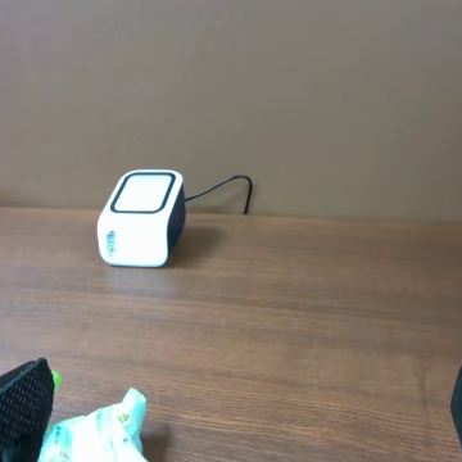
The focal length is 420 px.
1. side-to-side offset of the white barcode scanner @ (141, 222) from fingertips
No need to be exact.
left 13 centimetres
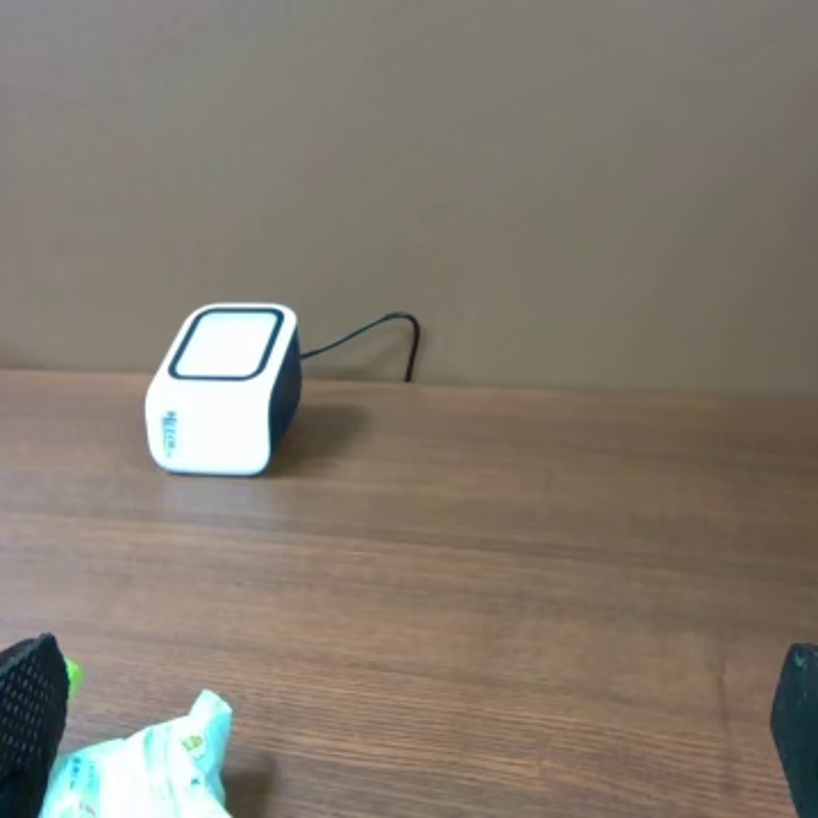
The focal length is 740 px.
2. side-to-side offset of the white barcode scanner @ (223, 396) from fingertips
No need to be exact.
left 13 centimetres
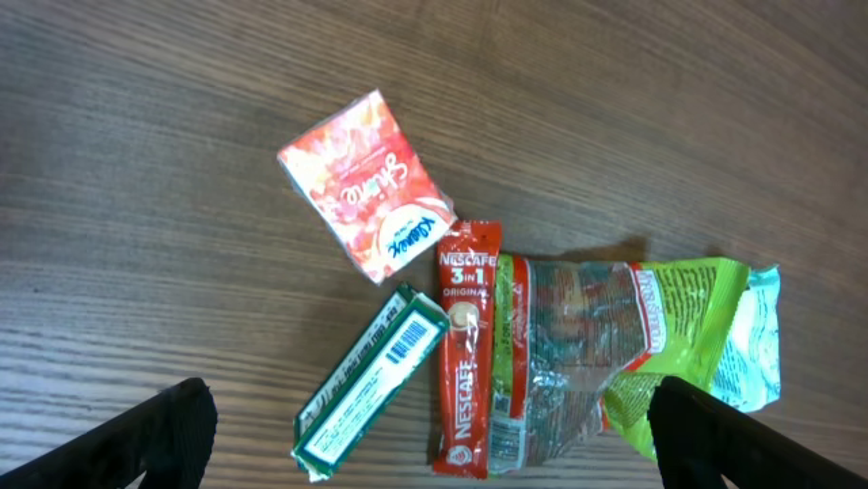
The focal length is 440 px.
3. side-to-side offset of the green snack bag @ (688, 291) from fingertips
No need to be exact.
right 15 centimetres
